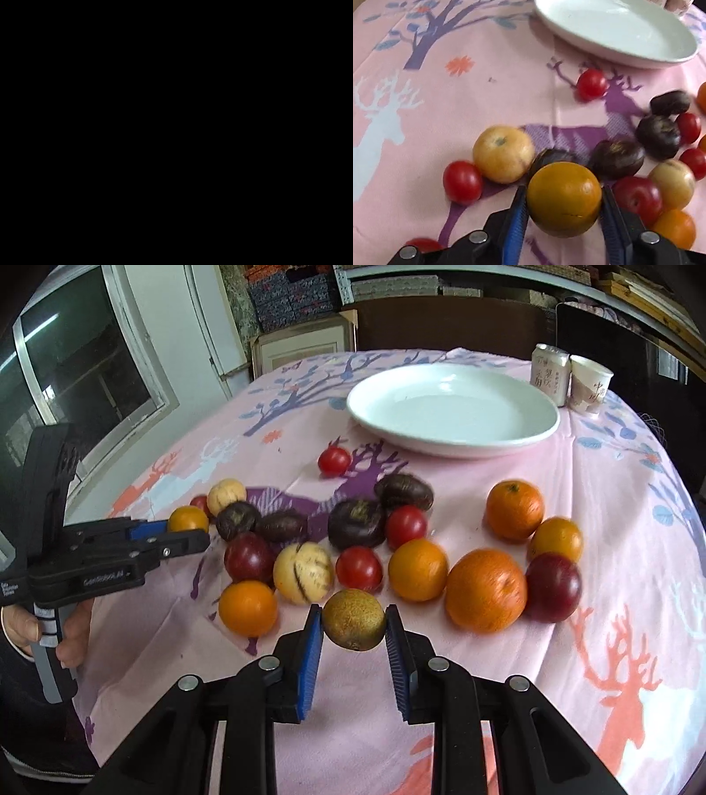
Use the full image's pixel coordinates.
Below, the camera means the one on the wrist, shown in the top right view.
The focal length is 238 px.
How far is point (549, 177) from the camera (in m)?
0.106
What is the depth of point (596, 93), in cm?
22.1
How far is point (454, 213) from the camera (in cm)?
14.9
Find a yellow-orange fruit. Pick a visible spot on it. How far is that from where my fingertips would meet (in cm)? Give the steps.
Where the fingertips would meet: pixel (563, 196), depth ~ 13.1 cm
Yellow-orange fruit: pixel (564, 198), depth ~ 10.1 cm
Ahead = object depth - fingertip depth = 10.1 - 13.1 = -3.0 cm
Right of the fingertips ~ 0.1 cm
Down from the fingertips ~ -0.7 cm
Distance = sqrt(ahead**2 + right**2 + down**2) = sqrt((-3.0)**2 + 0.1**2 + (-0.7)**2) = 3.1 cm
